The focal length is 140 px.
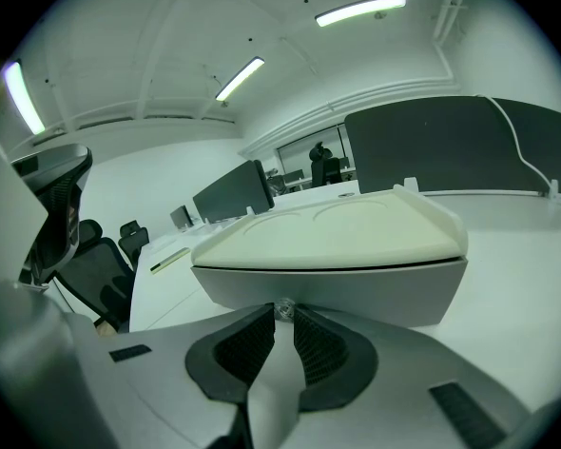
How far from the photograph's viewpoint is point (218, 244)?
6.78 inches

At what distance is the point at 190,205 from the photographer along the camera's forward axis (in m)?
2.757

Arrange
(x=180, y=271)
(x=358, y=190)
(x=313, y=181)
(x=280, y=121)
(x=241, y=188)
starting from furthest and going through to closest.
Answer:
(x=280, y=121) > (x=313, y=181) > (x=241, y=188) > (x=358, y=190) > (x=180, y=271)

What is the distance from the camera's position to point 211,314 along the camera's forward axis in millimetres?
158

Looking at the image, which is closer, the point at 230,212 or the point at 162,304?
the point at 162,304

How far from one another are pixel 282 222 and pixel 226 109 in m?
4.562

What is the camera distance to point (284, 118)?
2.992 meters

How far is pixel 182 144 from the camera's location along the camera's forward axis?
265.0 centimetres

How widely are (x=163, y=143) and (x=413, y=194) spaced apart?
12.617 feet

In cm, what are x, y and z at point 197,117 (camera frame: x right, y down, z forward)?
(-203.0, -264.1, 283.3)

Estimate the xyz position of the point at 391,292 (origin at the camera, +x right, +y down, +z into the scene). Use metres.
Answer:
(0.072, 0.043, 0.073)

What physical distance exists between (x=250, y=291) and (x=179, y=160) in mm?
3584

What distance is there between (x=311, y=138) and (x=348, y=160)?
1.108 m

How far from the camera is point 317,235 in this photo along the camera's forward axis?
114mm

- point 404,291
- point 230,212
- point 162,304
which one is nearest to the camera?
point 404,291

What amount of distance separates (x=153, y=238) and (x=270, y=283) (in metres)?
3.152

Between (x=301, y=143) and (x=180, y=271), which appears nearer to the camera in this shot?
(x=180, y=271)

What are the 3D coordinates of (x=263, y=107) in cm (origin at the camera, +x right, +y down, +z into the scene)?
(-42.8, -295.1, 311.6)

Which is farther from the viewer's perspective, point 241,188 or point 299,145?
point 299,145

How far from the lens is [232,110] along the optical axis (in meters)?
3.330

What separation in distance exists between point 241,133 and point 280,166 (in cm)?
153.1

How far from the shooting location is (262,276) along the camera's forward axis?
10.7cm

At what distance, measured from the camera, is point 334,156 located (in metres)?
3.067
